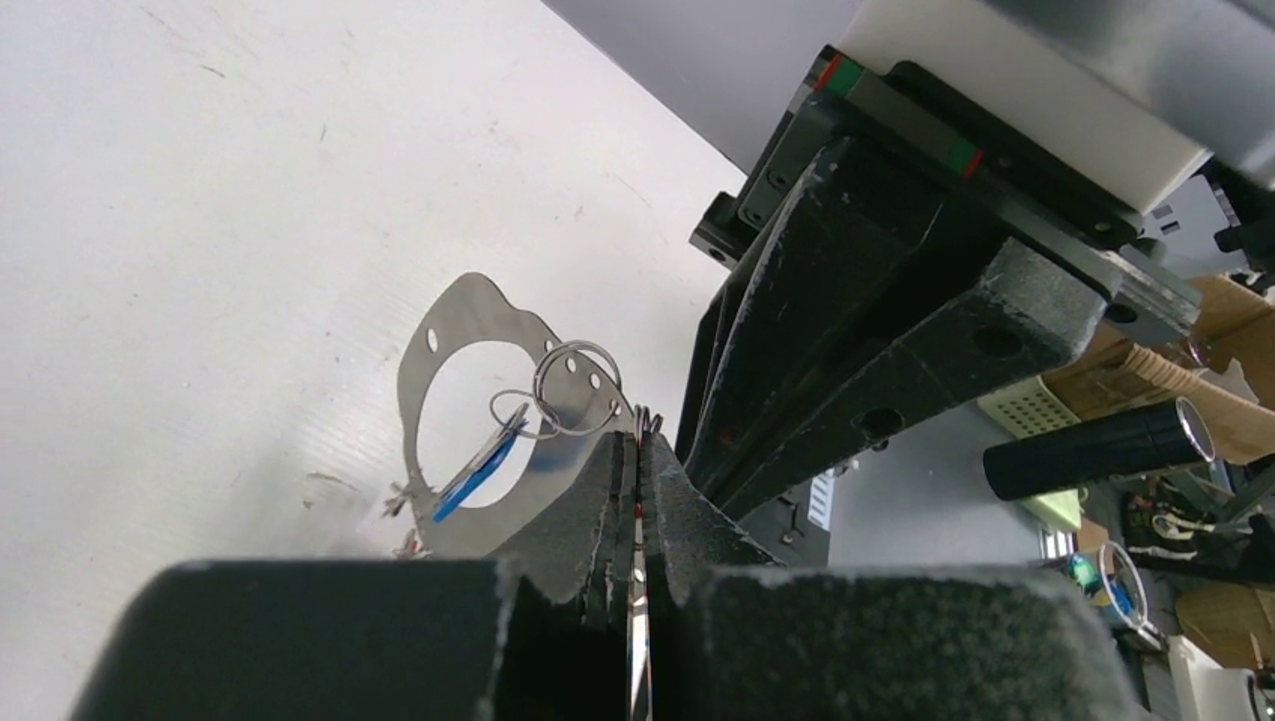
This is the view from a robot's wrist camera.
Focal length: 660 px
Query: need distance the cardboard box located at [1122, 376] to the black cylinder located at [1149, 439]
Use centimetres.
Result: 7.9
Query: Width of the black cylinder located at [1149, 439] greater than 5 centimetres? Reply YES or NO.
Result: YES
